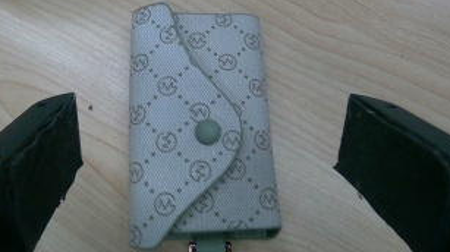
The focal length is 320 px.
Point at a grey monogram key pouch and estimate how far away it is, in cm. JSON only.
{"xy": [201, 164], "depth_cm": 12.8}
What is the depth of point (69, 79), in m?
0.16
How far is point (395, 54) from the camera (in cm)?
17.5
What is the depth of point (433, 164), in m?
0.06
